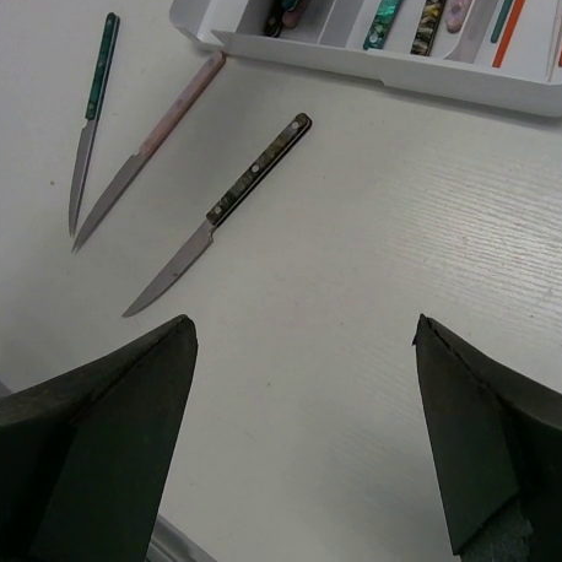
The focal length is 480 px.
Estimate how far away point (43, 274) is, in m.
0.483
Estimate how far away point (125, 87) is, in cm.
47.4
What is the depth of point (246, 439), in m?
0.355
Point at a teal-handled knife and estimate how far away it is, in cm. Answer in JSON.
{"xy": [111, 25], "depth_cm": 49.1}
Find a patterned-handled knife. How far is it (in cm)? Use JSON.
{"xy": [296, 129], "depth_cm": 37.1}
